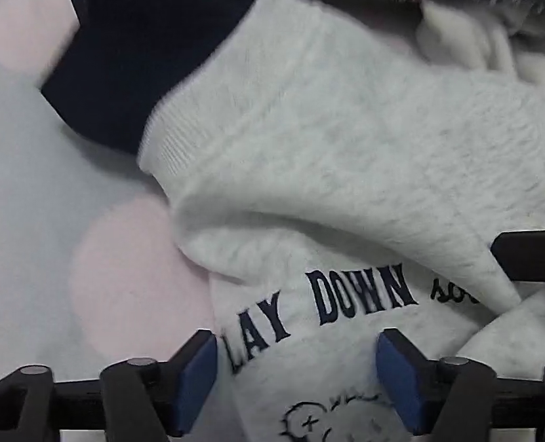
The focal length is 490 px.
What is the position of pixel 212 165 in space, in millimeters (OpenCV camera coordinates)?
(-20, -18, 160)

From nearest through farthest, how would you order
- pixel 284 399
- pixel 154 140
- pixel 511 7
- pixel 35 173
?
pixel 284 399
pixel 154 140
pixel 35 173
pixel 511 7

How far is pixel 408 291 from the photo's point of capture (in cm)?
16.2

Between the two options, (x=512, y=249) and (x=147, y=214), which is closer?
(x=512, y=249)

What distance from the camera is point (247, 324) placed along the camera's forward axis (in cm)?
15.6

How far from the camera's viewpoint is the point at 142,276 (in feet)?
0.629

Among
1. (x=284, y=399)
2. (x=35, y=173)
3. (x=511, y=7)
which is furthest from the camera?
(x=511, y=7)

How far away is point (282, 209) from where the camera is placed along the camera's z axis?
0.158 meters

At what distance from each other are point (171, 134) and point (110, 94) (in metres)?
0.033

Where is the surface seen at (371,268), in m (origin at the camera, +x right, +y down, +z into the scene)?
(0.033, 0.016, 0.161)

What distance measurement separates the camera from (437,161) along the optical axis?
17.9 centimetres

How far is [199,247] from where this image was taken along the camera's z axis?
0.548ft

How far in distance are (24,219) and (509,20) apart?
0.906 feet

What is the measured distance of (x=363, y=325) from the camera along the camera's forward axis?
0.153m

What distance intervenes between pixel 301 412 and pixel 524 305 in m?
0.083

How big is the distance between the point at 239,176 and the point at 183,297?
0.205 feet

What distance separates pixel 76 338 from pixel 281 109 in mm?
115

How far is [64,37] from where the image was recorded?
0.737ft

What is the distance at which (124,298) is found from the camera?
0.186m

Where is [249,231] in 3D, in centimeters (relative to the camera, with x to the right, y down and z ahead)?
(-0.8, 0.3, 16.3)

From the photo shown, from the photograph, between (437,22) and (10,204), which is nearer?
(10,204)

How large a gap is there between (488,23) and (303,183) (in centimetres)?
18.5

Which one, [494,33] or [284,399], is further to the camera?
[494,33]
